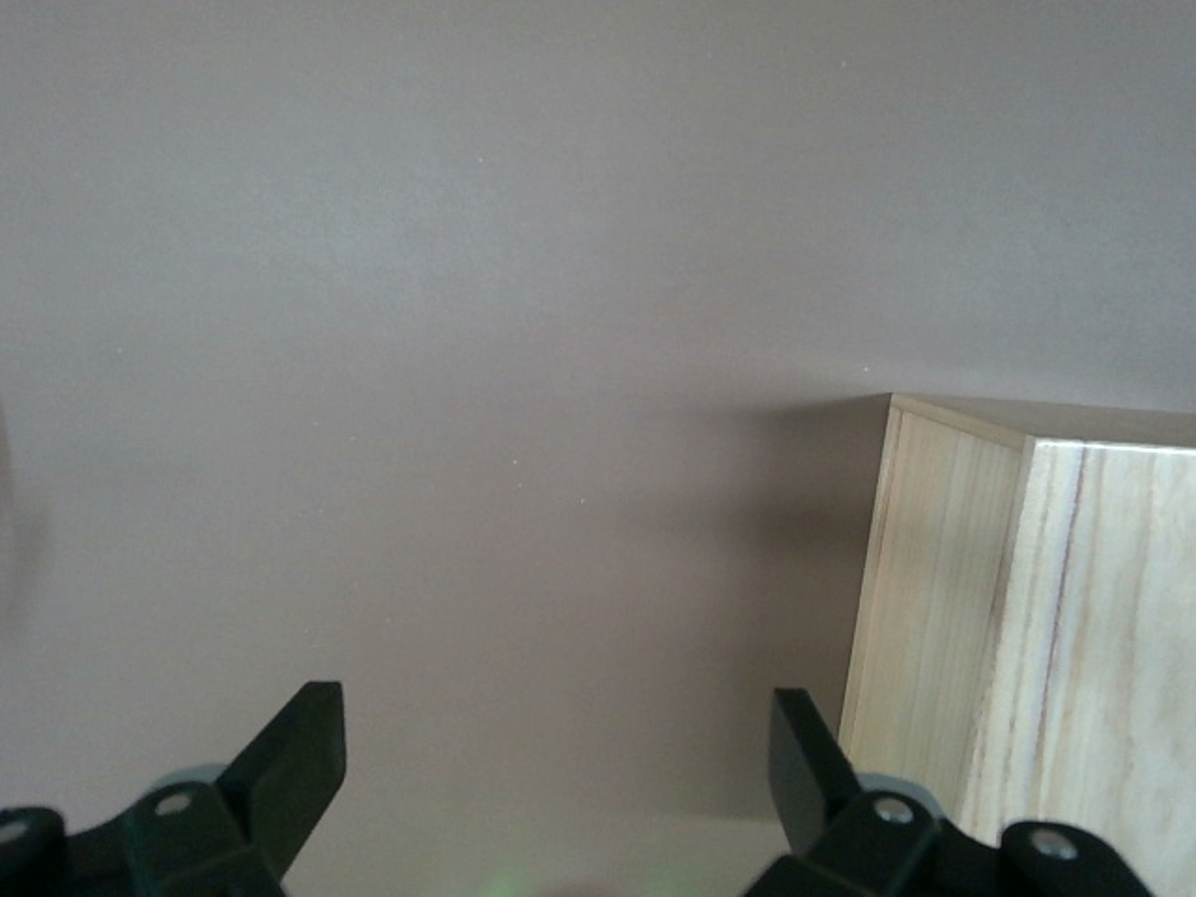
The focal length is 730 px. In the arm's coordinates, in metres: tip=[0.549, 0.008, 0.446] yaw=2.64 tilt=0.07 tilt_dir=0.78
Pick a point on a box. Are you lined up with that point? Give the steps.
Box: pixel (1047, 636)
Going straight down, the gripper lands at: (603, 444)
Offset right in the image ≈ 0.263 m
Offset up in the image ≈ -0.087 m
Image right, in the arm's axes = (cos(yaw), sin(yaw)) = (cos(2.64), sin(2.64)) = (-0.877, 0.481)
Image up, in the arm's axes = (-sin(yaw), cos(yaw)) = (-0.481, -0.877)
Move = offset right × image right + offset up × image up = 0.263 × (-0.877, 0.481) + (-0.087) × (-0.481, -0.877) = (-0.189, 0.203) m
Target = tip + move = (0.549, 0.008) + (-0.189, 0.203) = (0.360, 0.211) m
Distance to move = √((-0.189)² + 0.203²) = 0.277 m
Lined up (within 0.02 m)? 0.277 ≥ 0.02, so no
